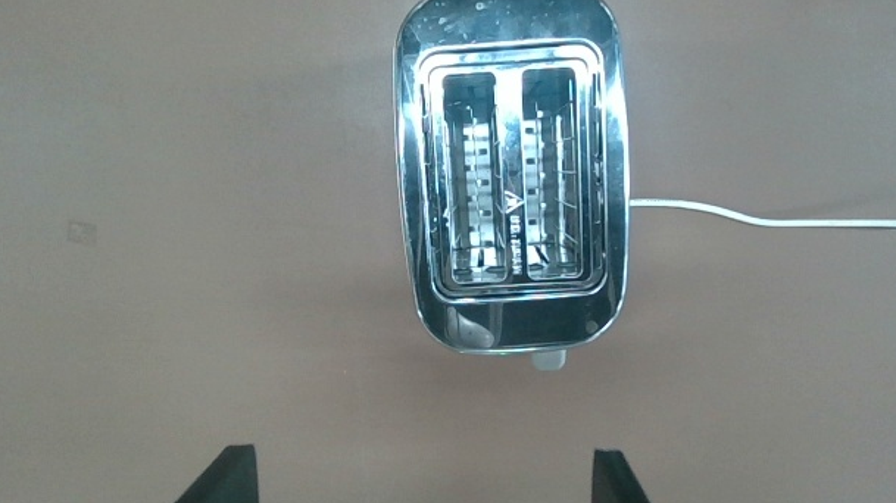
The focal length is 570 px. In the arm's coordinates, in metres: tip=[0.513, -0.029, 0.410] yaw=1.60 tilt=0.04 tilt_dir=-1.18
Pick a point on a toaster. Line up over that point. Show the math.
Toaster: at (509, 165)
Spot straight below the gripper: (461, 298)
Gap right in the image ≈ 0.035 m
Gap up in the image ≈ 0.091 m
Image right, in the arm's axes = (cos(yaw), sin(yaw)) = (cos(1.60), sin(1.60)) = (-0.029, 1.000)
Image up, in the arm's axes = (-sin(yaw), cos(yaw)) = (-1.000, -0.029)
Move = gap right × image right + gap up × image up = 0.035 × (-0.029, 1.000) + 0.091 × (-1.000, -0.029) = (-0.092, 0.032) m
New position = tip + move = (0.513, -0.029) + (-0.092, 0.032) = (0.421, 0.003) m
Length of the move = √((-0.092)² + 0.032²) = 0.097 m
Lined up before the move (within 0.02 m)? 0.097 ≥ 0.02, so no
